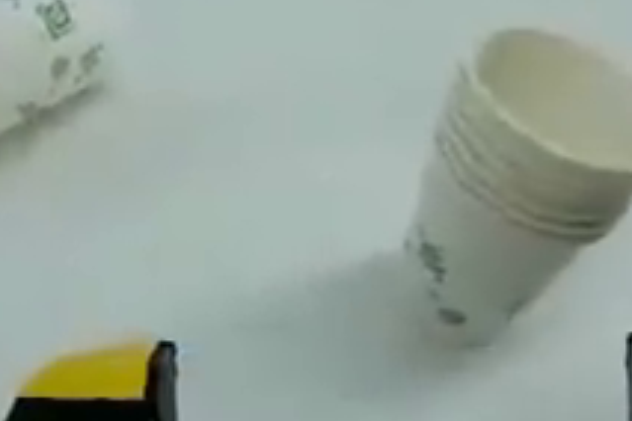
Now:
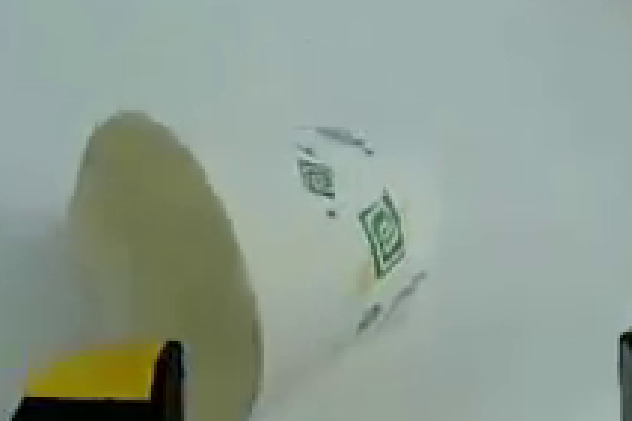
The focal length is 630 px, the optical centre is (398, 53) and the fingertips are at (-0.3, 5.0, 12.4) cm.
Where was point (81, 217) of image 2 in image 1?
out of view
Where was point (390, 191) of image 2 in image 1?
out of view
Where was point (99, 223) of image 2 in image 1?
out of view
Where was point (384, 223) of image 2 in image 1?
[53, 11]
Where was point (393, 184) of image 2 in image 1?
[85, 1]
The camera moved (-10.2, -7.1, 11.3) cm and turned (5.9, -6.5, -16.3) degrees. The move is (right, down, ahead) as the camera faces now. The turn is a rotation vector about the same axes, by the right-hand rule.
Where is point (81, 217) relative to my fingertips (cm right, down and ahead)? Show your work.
Same point in image 1: out of view, so can't triangulate
Estimated depth ≈ 15.4 cm
Right of the camera ≈ -8.8 cm
Down from the camera ≈ 4.5 cm
Offset = (right, down, depth) − fingertips = (-8.8, 4.5, 15.4) − (-0.3, 5.0, 12.4) = (-8.5, -0.5, 3.0) cm
Between the fingers? no
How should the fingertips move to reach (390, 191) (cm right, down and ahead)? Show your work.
Same point in image 1: out of view, so can't triangulate
Estimated depth ≈ 15.9 cm
Right of the camera = (x − centre x) × depth ÷ focal length = (390 − 398) × 15.9 ÷ 630 = -0.2 cm
Down from the camera = (y − centre y) × depth ÷ focal length = (191 − 53) × 15.9 ÷ 630 = 3.5 cm
Offset = (right, down, depth) − fingertips = (-0.2, 3.5, 15.9) − (-0.3, 5.0, 12.4) = (0.1, -1.5, 3.5) cm
Between the fingers? no
